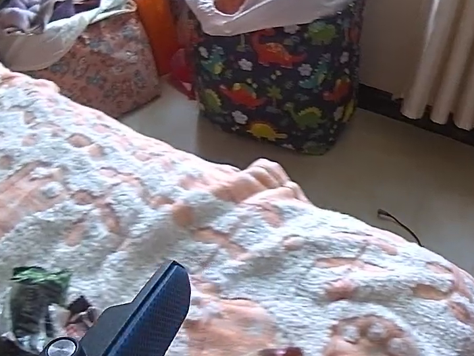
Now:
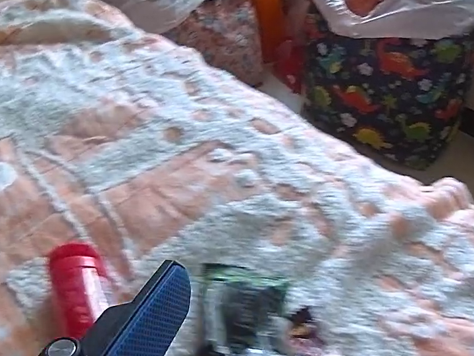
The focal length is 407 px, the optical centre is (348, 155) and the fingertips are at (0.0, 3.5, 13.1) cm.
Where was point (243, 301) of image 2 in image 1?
[27, 294]
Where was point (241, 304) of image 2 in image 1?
[25, 297]
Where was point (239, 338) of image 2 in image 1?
[23, 325]
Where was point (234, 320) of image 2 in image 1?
[20, 311]
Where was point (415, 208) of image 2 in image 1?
[201, 194]
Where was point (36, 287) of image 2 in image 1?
out of view
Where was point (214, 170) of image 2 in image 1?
[28, 187]
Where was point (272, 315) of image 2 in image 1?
[50, 305]
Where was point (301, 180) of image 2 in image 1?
[99, 184]
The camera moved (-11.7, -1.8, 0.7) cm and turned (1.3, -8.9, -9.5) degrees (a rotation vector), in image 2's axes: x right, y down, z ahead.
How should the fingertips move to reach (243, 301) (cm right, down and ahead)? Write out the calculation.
Match in image 1: (27, 294)
Lens distortion: too large to triangulate
Estimated depth ≈ 18.9 cm
Right of the camera ≈ -5.2 cm
Down from the camera ≈ 7.3 cm
From the fingertips = (right, down, depth) - fingertips = (-5.2, 7.3, 18.9) - (0.0, 3.5, 13.1) = (-5.2, 3.8, 5.8) cm
Would closing now pinch that exact spot? no
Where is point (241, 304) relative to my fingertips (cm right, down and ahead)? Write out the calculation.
Match in image 1: (25, 297)
Lens distortion: too large to triangulate
Estimated depth ≈ 18.7 cm
Right of the camera ≈ -5.3 cm
Down from the camera ≈ 7.4 cm
From the fingertips = (right, down, depth) - fingertips = (-5.3, 7.4, 18.7) - (0.0, 3.5, 13.1) = (-5.3, 3.9, 5.6) cm
Would closing now pinch that exact spot? no
